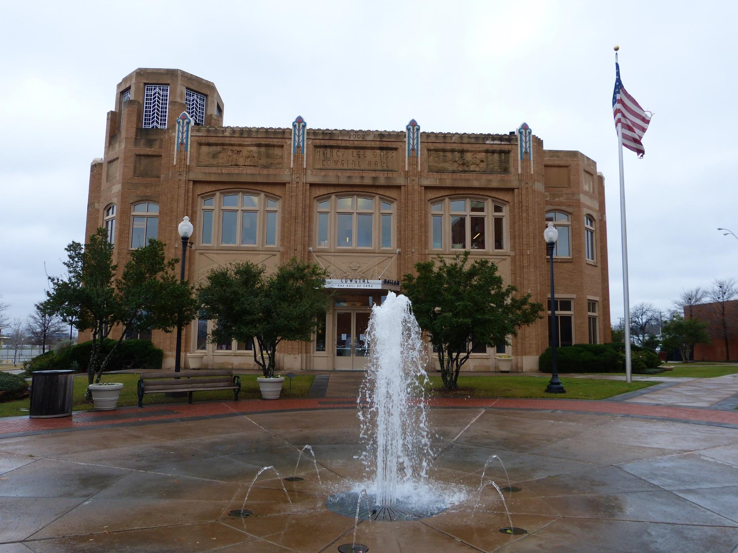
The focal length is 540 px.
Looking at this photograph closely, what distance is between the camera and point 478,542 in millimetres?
4898

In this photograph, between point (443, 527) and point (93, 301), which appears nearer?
point (443, 527)

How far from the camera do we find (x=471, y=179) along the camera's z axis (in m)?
26.3

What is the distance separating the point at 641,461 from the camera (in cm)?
793

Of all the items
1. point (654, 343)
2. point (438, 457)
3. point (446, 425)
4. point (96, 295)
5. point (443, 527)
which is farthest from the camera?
point (654, 343)

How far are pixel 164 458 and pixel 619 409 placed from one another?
10773mm

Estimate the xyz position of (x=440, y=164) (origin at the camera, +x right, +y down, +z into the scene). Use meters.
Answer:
(3.48, -5.42, 26.30)

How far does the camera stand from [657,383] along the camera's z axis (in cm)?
1967

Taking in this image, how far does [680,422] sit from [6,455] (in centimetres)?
1265

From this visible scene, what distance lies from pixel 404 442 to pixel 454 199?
750 inches

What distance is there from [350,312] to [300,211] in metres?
5.29

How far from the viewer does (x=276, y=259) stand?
83.7ft

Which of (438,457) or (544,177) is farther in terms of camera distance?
(544,177)

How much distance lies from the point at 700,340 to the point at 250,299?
43.5 metres

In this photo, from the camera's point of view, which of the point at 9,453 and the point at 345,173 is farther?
the point at 345,173

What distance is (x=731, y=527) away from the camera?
5.18 m

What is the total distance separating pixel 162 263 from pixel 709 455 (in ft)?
43.6

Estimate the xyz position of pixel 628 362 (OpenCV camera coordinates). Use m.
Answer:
(9.63, 3.21, 20.11)

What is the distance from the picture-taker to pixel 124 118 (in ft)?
92.0

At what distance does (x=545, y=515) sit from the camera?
5586 millimetres

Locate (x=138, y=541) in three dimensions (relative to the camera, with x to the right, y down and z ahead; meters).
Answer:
(-2.06, 2.37, 4.84)

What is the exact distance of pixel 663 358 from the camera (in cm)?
4188

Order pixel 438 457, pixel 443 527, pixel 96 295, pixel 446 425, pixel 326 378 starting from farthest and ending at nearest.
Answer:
pixel 326 378 → pixel 96 295 → pixel 446 425 → pixel 438 457 → pixel 443 527
